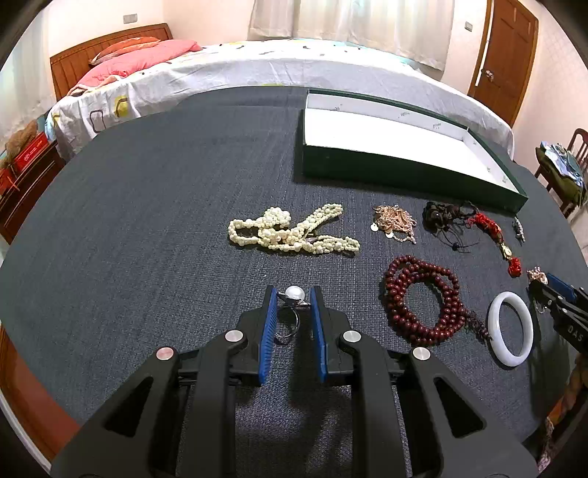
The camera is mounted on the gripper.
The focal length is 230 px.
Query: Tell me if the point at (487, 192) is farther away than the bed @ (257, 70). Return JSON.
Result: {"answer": false}
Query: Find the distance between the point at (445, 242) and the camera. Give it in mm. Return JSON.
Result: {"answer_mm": 175}
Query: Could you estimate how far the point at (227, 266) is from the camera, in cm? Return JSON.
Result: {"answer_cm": 15.3}
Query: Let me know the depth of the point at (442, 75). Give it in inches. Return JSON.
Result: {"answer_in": 52.6}
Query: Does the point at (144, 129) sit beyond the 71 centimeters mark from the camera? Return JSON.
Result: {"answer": false}
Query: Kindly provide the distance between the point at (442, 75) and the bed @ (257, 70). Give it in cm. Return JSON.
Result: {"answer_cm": 198.7}
